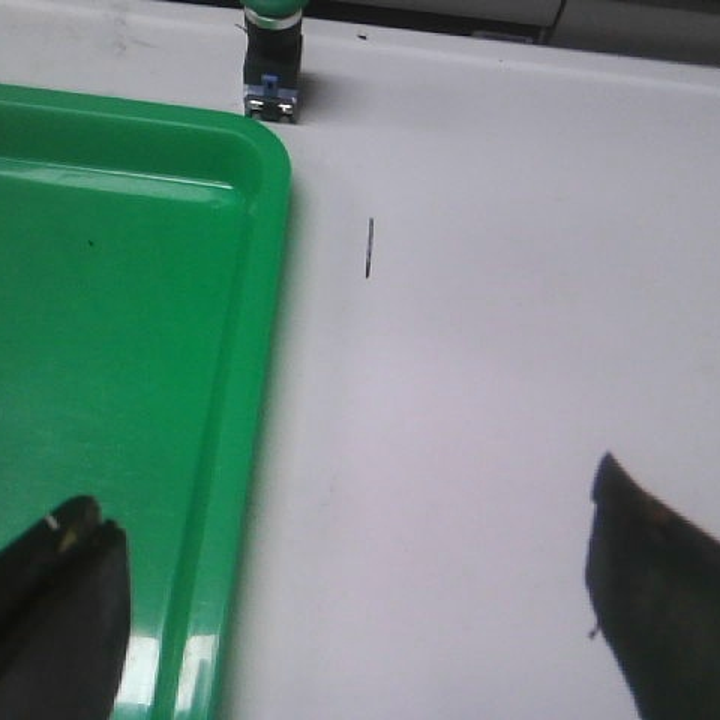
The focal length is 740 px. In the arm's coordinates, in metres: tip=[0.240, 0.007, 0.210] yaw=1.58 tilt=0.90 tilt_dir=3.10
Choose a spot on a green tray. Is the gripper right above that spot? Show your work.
Green tray: at (12, 300)
Where the gripper would land: (326, 686)
Gap right in the image ≈ -0.146 m
Gap up in the image ≈ 0.163 m
Image right, in the arm's axes = (cos(yaw), sin(yaw)) = (cos(1.58), sin(1.58)) = (-0.009, 1.000)
Image up, in the arm's axes = (-sin(yaw), cos(yaw)) = (-1.000, -0.009)
Move = gap right × image right + gap up × image up = -0.146 × (-0.009, 1.000) + 0.163 × (-1.000, -0.009) = (-0.162, -0.147) m
New position = tip + move = (0.240, 0.007) + (-0.162, -0.147) = (0.078, -0.140) m
Length of the move = √((-0.162)² + (-0.147)²) = 0.219 m
Lined up (within 0.02 m)? 0.219 ≥ 0.02, so no
